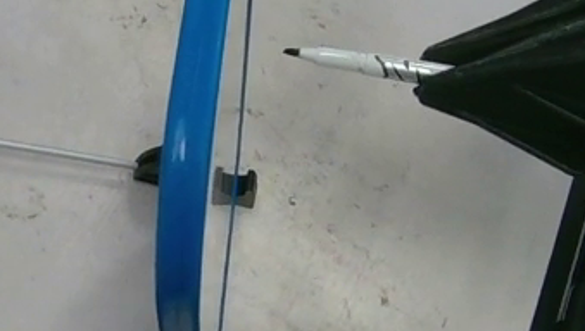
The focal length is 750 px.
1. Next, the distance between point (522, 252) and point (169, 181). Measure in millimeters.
I'd say 472 millimeters.
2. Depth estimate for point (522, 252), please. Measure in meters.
Looks like 0.527 meters.
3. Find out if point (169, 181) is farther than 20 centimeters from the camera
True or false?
false
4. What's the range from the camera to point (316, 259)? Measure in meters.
Somewhere near 0.451 meters.
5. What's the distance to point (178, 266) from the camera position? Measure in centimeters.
Approximately 9.3 centimeters.
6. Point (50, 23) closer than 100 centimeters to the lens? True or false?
true
